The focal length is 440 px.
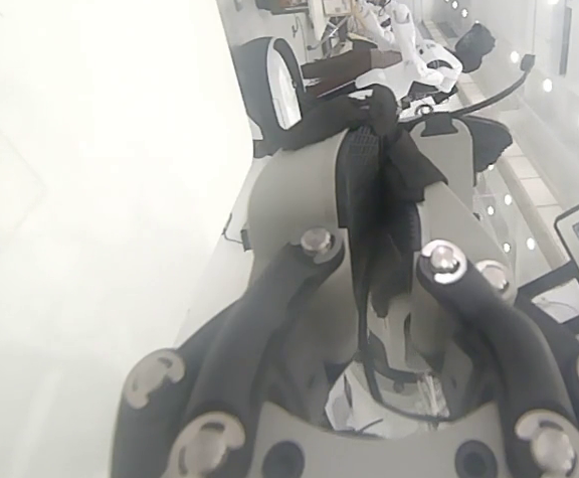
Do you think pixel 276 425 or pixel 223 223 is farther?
pixel 223 223

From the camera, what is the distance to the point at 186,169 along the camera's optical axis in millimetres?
571

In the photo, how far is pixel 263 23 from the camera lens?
3.17 meters

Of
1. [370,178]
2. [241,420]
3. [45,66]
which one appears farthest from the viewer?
[45,66]

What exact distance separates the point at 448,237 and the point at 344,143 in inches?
1.46

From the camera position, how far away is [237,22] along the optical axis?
2.71 meters

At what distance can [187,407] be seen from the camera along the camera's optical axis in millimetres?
78

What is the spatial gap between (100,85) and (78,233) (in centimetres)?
13.0

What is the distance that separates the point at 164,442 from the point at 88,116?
0.38m

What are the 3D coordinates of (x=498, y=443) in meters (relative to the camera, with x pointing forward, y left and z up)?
(0.066, -0.030, -0.029)

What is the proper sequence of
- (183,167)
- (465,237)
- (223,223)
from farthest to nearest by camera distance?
(223,223) > (183,167) > (465,237)

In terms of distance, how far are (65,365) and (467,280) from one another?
0.36m

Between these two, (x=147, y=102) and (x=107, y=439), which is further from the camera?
(x=147, y=102)

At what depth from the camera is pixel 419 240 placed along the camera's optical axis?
100 millimetres

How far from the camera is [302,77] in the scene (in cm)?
296.7

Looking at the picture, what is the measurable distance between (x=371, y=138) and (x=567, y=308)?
0.546 feet

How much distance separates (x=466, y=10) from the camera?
574.7cm

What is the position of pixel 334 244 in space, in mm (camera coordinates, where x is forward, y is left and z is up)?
(97, -10, 0)

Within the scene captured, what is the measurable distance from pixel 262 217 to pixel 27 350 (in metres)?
0.29

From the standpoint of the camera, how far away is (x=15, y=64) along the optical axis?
0.34 m

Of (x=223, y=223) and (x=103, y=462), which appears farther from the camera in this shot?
(x=223, y=223)

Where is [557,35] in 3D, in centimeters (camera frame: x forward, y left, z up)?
(490.9, -350.0, 263.3)

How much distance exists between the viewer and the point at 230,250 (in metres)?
2.67
